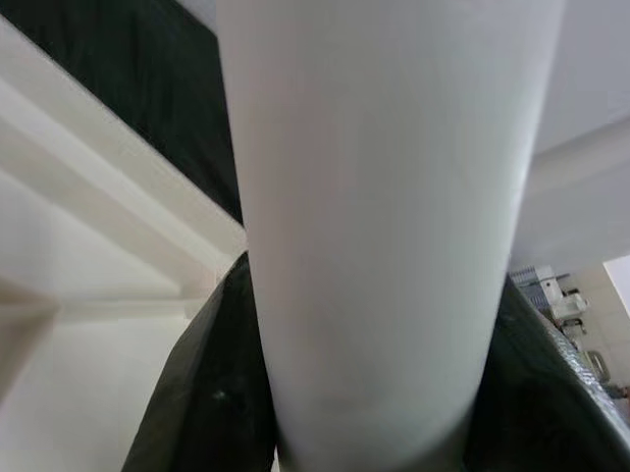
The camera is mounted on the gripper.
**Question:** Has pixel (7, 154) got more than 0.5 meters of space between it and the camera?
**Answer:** no

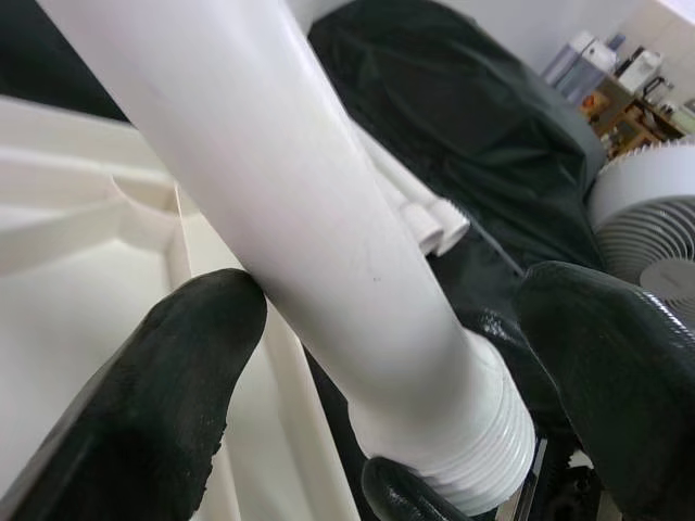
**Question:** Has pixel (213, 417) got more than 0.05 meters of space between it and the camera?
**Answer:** yes

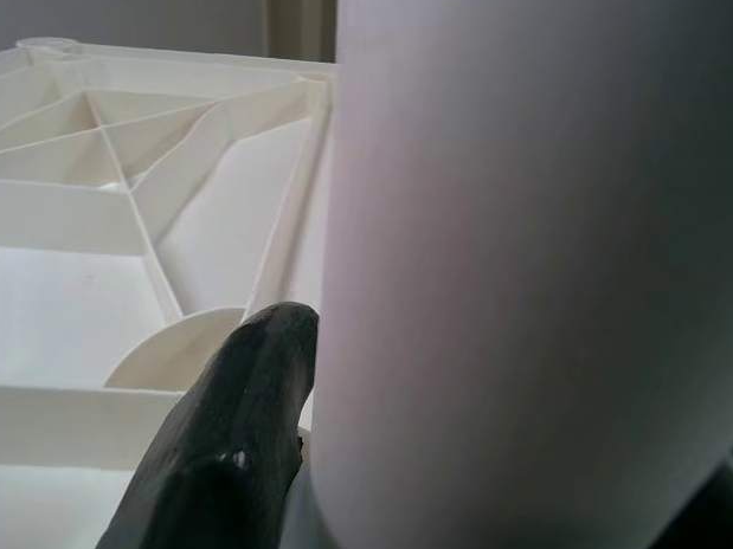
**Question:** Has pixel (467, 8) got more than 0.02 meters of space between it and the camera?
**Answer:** yes

